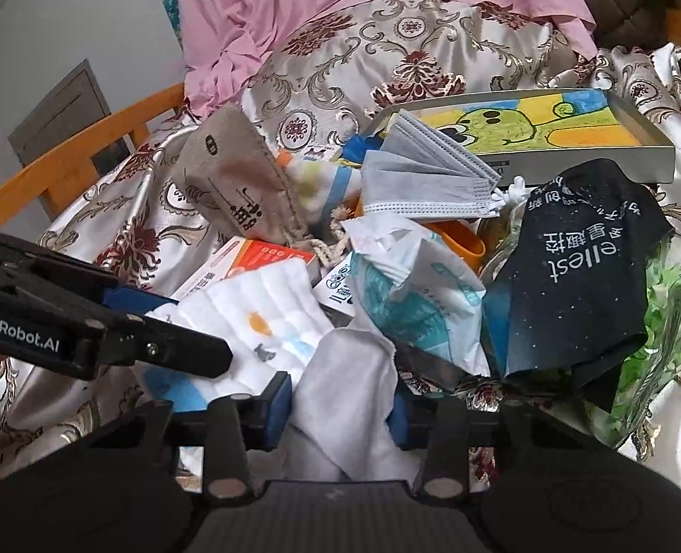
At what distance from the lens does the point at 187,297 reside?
19.1cm

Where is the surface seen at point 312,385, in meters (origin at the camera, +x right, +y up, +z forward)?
(-0.012, -0.045, 0.147)

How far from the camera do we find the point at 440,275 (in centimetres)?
14.8

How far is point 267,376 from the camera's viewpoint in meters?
0.168

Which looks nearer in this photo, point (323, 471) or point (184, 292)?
point (323, 471)

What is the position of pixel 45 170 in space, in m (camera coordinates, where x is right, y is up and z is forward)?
(-0.500, 0.188, 0.458)

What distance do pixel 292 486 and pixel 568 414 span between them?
0.160m

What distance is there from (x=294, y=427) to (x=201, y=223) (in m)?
0.328

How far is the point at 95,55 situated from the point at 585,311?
1770 millimetres

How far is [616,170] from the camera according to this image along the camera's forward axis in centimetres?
15.8

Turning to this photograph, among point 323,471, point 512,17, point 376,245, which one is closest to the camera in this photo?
point 323,471

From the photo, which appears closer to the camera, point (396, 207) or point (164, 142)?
point (396, 207)

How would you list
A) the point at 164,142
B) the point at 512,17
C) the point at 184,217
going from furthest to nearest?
the point at 512,17, the point at 164,142, the point at 184,217

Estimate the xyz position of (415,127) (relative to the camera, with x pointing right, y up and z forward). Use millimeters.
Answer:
(52, 105, 242)

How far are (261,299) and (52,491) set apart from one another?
162 mm

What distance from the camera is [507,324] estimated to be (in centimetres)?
14.6

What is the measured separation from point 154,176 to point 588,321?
17.38 inches

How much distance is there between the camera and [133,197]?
0.394m

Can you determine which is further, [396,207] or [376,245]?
[396,207]

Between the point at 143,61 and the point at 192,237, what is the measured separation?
123.9cm

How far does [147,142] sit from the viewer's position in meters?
0.567

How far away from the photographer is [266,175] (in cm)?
25.6

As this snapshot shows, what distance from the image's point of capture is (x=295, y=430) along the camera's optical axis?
0.138 m
